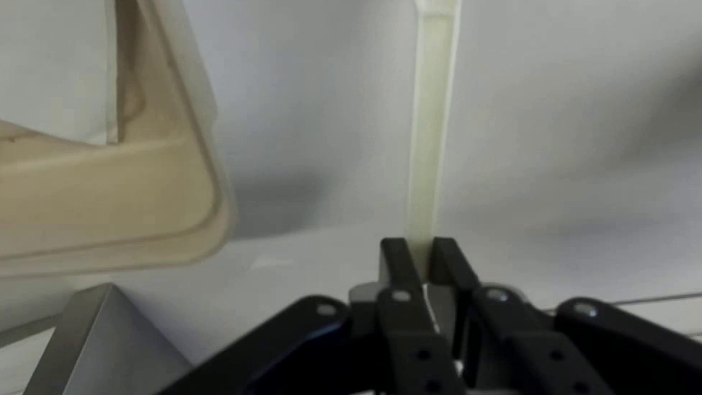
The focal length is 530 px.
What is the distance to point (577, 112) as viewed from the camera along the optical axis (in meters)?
0.21

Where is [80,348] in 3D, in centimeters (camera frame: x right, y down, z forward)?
(-12.3, 6.9, 23.2)

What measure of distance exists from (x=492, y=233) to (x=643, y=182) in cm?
6.5

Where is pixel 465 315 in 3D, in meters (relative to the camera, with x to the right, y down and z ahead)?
(0.029, 0.030, 0.134)

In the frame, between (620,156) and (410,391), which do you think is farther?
(620,156)

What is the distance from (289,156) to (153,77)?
0.200 feet

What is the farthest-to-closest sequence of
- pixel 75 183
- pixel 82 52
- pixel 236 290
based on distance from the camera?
1. pixel 236 290
2. pixel 75 183
3. pixel 82 52

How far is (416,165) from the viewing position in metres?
0.15

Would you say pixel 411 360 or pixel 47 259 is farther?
pixel 47 259

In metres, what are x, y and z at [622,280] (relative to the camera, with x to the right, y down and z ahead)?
(0.135, 0.042, 0.272)

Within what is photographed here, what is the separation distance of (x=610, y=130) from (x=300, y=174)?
126 millimetres

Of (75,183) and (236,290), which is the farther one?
(236,290)

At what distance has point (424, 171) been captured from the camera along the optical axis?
0.15 m

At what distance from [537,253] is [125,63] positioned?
0.652ft

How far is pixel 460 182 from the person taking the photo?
0.760 ft

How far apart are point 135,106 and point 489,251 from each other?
0.17m

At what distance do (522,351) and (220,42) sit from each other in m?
0.15

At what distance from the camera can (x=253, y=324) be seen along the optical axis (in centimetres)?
28.7

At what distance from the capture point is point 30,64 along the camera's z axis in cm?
18.3

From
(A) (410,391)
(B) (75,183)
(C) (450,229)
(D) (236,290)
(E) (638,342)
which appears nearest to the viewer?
(A) (410,391)

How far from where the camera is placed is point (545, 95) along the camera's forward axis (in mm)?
207

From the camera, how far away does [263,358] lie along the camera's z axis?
0.10 meters

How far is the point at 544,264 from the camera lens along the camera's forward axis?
0.26 meters
